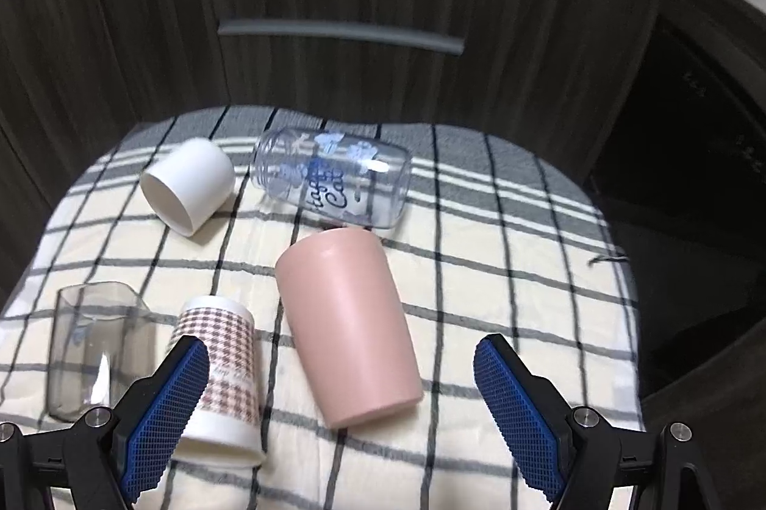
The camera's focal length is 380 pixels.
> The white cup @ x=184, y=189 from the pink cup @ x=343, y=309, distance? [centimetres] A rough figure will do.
Just about 16 cm.
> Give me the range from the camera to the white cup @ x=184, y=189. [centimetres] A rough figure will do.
Maybe 27 cm.
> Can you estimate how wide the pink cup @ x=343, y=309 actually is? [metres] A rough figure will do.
That'd be about 0.07 m.
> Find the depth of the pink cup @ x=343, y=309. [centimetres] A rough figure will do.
Estimated at 20 cm.
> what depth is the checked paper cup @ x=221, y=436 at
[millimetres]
156 mm from the camera.
